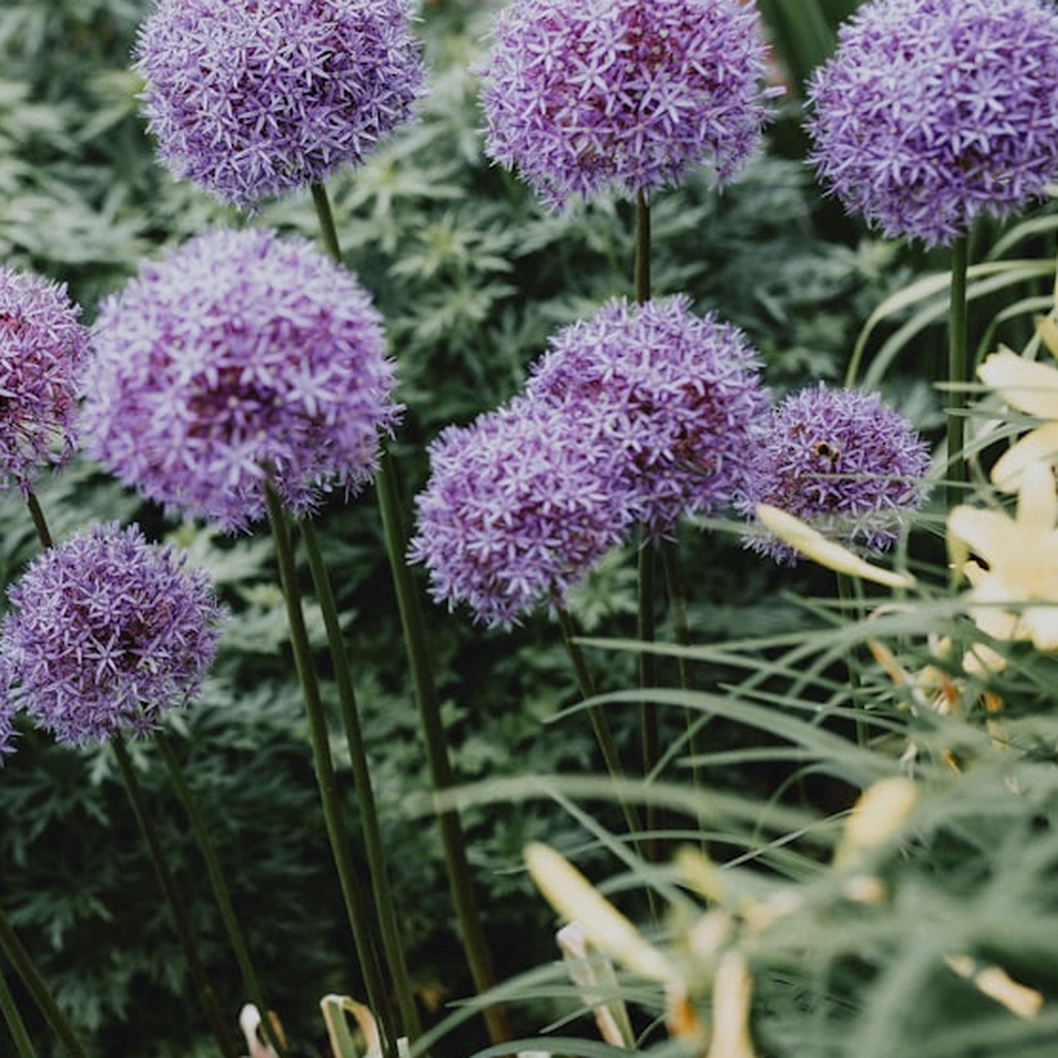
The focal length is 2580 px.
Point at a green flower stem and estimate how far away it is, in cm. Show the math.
Location: (424, 692)
Edges: (318, 183), (492, 1041)
Size in pixels = sqrt((492 - 318)^2 + (1041 - 183)^2) = 875 px
Physical size ≈ 36.9 cm
Distance from the camera = focal length * physical size / size in pixels = 2580 * 36.9 / 875 = 108.8 cm
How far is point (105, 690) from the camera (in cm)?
107.4
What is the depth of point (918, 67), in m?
1.02
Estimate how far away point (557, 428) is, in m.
0.98
